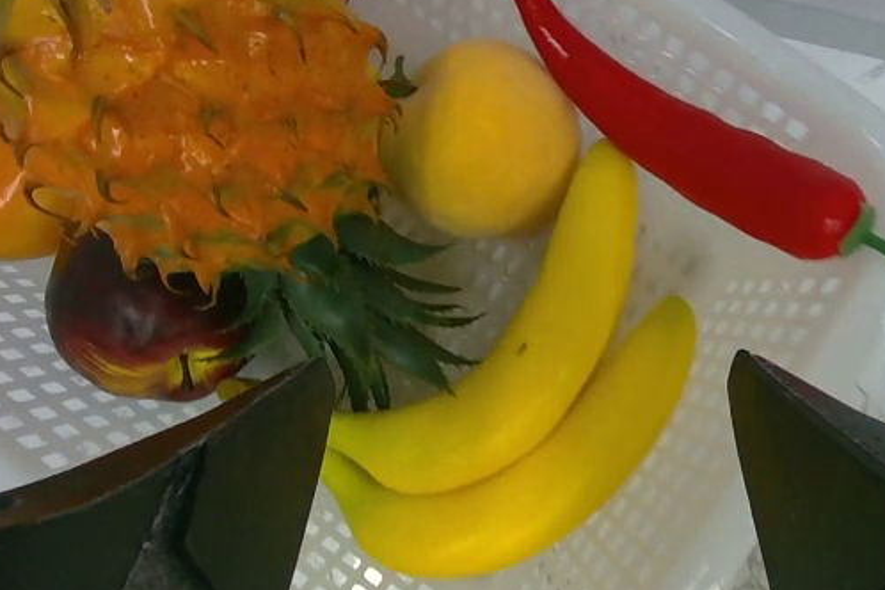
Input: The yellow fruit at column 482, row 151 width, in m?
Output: From the image, the width of the yellow fruit at column 482, row 151 is estimated at 0.070 metres.
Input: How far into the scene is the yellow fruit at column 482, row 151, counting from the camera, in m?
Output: The range from the camera to the yellow fruit at column 482, row 151 is 0.256 metres.
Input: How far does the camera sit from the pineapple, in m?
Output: Measured from the camera, the pineapple is 0.152 metres away.
